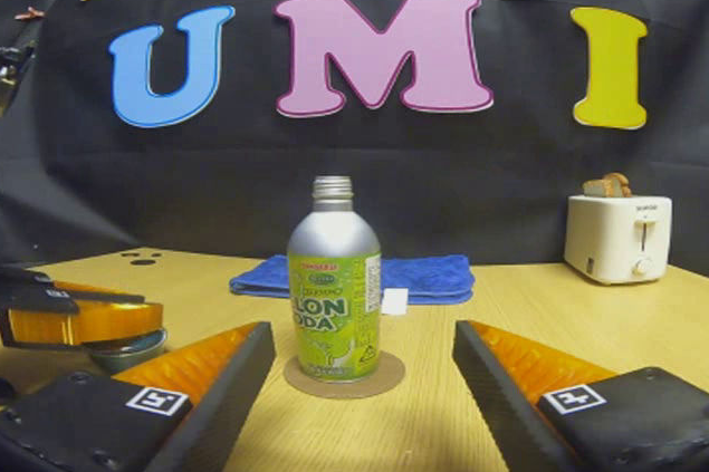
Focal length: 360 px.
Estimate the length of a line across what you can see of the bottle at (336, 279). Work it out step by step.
Actual size: about 6.2 cm
Endpoints: (289, 281), (381, 278)
Size in pixels = sqrt((381 - 289)^2 + (281 - 278)^2) = 92 px
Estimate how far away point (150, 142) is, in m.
0.62
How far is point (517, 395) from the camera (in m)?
0.08
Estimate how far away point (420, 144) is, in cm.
55.3
